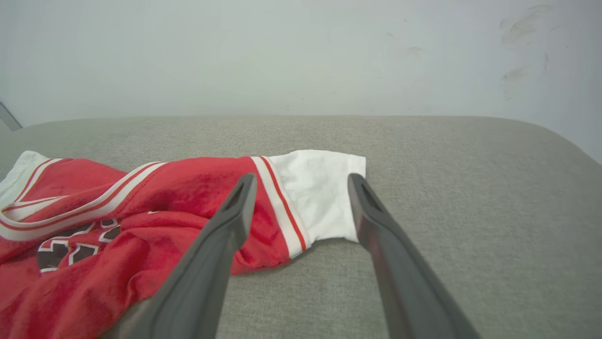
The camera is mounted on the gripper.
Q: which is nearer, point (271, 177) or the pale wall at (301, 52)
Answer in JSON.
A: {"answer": "point (271, 177)"}
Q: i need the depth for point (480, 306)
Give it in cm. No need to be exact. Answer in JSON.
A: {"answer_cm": 14}
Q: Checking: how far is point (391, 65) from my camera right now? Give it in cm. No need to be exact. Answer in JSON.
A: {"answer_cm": 47}
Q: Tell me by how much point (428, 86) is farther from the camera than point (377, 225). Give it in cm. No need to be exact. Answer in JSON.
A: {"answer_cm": 40}
